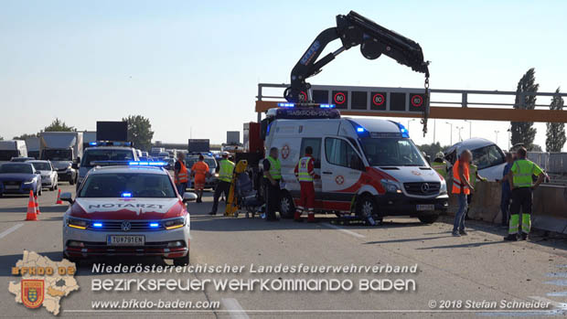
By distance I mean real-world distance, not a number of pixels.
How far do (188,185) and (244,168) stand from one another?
1557cm

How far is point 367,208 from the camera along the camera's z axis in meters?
18.4

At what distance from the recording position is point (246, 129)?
101 feet

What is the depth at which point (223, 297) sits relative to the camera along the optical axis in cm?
882

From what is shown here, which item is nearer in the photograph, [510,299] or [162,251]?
[510,299]

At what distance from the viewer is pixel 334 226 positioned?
59.4 ft

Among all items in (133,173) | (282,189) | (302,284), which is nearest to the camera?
(302,284)

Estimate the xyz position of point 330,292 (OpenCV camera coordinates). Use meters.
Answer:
(0.56, 1.59, 9.23)

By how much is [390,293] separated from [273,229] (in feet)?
26.5

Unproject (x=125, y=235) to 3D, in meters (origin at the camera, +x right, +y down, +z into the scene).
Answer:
(-2.11, 1.02, 10.38)

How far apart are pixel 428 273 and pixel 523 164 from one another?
18.9 ft

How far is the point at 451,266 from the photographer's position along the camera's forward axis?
11.6 meters

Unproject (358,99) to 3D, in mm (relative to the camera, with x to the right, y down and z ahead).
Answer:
(3599, -2915, 37438)

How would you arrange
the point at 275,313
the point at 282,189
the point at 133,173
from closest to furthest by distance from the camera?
the point at 275,313, the point at 133,173, the point at 282,189

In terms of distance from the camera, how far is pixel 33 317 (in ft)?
25.2

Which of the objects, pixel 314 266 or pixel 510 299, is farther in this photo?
pixel 314 266

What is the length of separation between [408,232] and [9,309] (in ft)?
34.0

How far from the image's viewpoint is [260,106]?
38.1m

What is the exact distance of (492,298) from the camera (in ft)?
29.5

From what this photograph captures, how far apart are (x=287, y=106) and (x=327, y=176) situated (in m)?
3.32

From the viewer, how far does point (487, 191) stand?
20.5 m

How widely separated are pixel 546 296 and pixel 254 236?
7.40m

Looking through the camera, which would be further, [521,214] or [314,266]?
[521,214]
